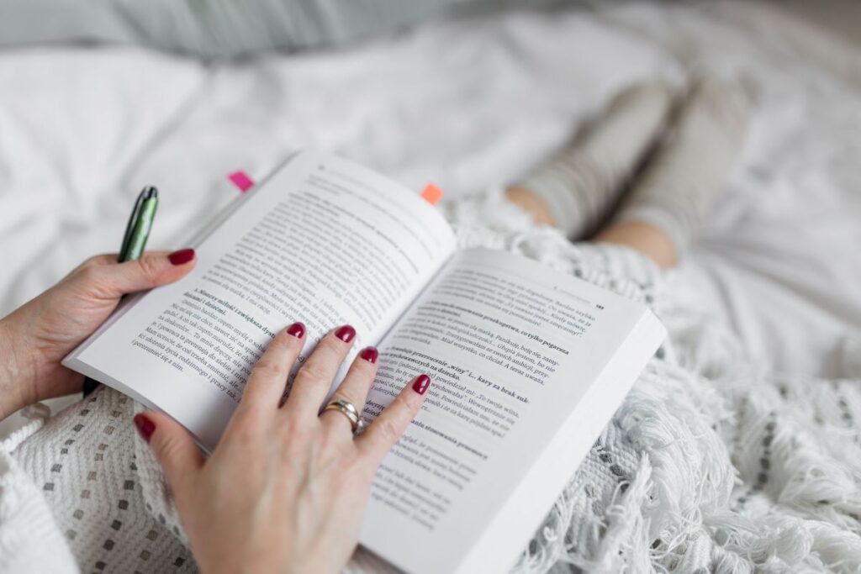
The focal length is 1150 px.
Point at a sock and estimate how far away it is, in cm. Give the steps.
Position in the image: (691, 160)
Edges: (657, 227), (734, 79)
Apparent size = sqrt((734 - 657)^2 + (227 - 79)^2) = 167 px
Actual size ≈ 13.5 cm
Distance from the camera = focal length * actual size / apparent size = 1150 * 13.5 / 167 = 93.0 cm
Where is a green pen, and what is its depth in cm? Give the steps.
Position in the image: (134, 242)
Edges: (85, 395), (150, 185)
Apparent size = sqrt((150 - 85)^2 + (395 - 185)^2) = 220 px
Actual size ≈ 12.5 cm
Distance from the camera = focal length * actual size / apparent size = 1150 * 12.5 / 220 = 65.3 cm
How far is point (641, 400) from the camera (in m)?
0.634
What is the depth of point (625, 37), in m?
1.049
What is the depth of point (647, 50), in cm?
104.2
